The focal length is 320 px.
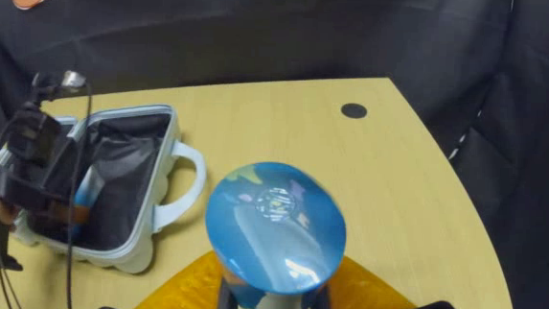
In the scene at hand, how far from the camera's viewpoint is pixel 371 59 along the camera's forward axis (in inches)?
28.59

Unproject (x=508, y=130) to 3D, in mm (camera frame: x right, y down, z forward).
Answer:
(746, -77, 800)

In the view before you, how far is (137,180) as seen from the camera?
1.551ft

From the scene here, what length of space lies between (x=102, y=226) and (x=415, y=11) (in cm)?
80.9

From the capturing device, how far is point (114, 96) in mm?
737

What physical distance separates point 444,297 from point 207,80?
0.725 meters

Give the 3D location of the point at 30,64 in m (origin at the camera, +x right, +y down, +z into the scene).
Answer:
(-0.743, -0.300, 0.707)

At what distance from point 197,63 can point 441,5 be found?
24.97 inches

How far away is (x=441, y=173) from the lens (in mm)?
509

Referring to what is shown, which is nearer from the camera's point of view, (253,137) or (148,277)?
(148,277)

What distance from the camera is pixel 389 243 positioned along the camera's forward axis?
1.339ft

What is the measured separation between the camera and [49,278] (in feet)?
1.163

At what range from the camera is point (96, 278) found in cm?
36.3

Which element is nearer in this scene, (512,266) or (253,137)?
(253,137)

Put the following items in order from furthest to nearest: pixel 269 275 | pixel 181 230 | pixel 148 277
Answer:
pixel 181 230, pixel 148 277, pixel 269 275

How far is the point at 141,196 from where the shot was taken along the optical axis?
0.442 m

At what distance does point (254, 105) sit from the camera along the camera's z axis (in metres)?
0.675

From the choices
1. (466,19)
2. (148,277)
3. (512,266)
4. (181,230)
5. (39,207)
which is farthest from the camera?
(512,266)

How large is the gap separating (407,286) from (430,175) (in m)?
0.237

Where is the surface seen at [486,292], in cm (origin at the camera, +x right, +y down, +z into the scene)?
(29.9, 22.4, 32.8)

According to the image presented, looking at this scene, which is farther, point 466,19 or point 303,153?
point 466,19

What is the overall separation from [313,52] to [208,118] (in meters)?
0.305

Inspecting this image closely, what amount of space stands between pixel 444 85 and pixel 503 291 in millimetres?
669
